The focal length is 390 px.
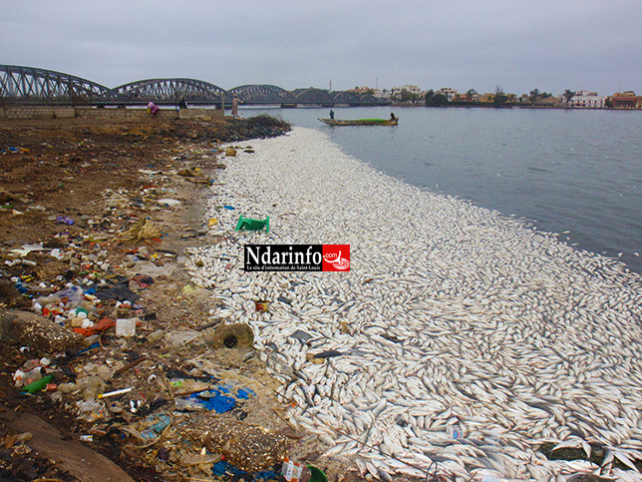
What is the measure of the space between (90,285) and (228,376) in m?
3.19

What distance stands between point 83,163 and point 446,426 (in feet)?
51.7

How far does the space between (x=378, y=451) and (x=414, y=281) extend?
14.5 ft

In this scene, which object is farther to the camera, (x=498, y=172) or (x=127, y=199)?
(x=498, y=172)

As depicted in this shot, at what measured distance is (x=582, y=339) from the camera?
6.10m

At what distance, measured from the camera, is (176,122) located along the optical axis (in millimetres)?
31215

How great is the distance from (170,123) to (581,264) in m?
29.1

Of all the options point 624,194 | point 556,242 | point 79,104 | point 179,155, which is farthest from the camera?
point 79,104

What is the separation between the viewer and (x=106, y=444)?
3.70 metres

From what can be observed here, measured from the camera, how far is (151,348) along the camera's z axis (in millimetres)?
5278

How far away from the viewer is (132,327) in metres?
5.50

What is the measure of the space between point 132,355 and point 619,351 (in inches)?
275

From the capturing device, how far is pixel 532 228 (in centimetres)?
1218

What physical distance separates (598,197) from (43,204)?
2028 centimetres

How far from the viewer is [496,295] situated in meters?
7.40

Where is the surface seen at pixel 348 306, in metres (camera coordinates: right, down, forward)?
(0.49, 1.16, 6.89)

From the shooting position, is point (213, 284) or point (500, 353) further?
point (213, 284)

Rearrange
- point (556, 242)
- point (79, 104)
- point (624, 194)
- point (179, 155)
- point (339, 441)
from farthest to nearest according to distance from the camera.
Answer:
point (79, 104) > point (179, 155) > point (624, 194) > point (556, 242) > point (339, 441)

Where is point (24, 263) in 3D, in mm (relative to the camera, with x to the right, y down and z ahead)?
(-4936, 381, 6567)

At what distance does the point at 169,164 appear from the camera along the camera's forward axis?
18.1 metres

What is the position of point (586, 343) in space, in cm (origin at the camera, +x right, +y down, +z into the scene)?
(412, 159, 601)

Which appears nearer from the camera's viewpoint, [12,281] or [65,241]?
[12,281]

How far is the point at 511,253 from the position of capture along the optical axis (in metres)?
9.66
